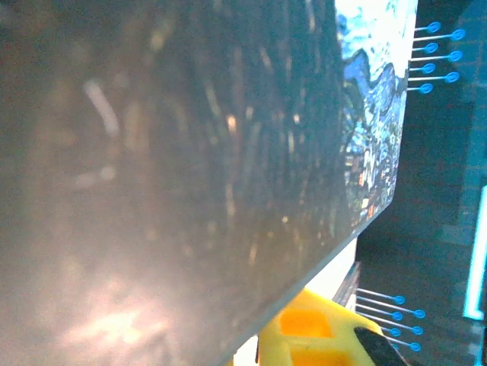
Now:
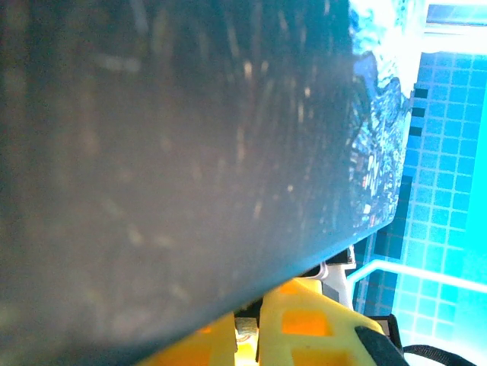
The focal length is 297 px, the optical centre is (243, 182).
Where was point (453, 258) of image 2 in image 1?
out of view
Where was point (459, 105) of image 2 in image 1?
out of view
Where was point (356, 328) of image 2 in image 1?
on the gripper
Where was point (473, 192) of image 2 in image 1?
out of view
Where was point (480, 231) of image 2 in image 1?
out of view
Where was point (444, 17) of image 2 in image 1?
out of view
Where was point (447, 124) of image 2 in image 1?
out of view
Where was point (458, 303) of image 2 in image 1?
out of view
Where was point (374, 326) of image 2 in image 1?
on the gripper
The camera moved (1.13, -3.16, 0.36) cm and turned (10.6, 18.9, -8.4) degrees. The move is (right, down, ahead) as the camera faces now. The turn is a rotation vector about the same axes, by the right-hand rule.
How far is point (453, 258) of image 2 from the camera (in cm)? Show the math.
Same point in image 1: out of view, so can't triangulate
Estimated depth ≈ 58.4 cm
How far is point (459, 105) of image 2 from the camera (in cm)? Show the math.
Same point in image 1: out of view, so can't triangulate
Estimated depth ≈ 62.5 cm
